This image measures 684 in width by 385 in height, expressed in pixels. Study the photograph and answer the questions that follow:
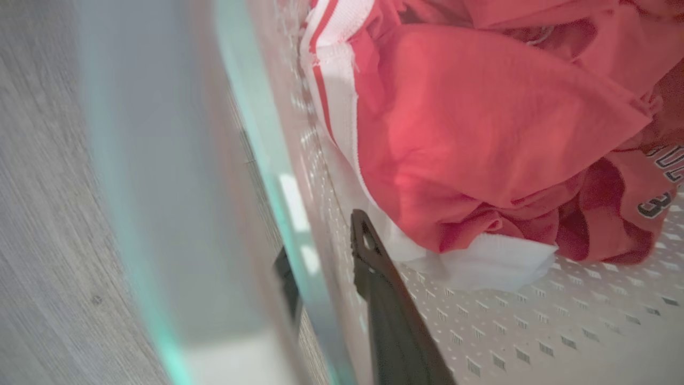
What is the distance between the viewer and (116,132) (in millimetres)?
198

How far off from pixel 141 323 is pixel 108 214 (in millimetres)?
111

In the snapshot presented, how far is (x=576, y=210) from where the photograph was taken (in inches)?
6.34

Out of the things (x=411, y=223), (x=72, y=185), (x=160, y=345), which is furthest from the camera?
(x=160, y=345)

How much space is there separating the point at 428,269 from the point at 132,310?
10.59 inches

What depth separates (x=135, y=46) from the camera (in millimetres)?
184

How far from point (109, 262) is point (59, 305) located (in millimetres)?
73

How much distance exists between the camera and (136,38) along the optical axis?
0.598 feet

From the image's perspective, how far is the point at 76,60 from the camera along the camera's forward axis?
182 millimetres

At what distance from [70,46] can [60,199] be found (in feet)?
0.402

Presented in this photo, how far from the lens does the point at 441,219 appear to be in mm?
142

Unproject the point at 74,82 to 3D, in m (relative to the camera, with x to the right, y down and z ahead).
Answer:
(-0.200, -0.078, 0.186)

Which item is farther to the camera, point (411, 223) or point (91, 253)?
point (91, 253)

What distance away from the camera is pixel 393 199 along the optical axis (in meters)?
0.130

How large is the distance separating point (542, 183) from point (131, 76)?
10.80 inches

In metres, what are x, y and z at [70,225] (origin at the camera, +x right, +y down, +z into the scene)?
(-0.230, 0.034, 0.212)

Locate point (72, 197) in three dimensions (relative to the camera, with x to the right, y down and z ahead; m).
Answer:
(-0.222, 0.009, 0.207)

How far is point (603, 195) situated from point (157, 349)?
389mm

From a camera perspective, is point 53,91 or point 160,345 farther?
point 160,345

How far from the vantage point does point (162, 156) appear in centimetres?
20.4

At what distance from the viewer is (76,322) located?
0.768 ft

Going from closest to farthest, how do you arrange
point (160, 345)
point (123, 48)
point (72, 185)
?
point (123, 48) < point (72, 185) < point (160, 345)
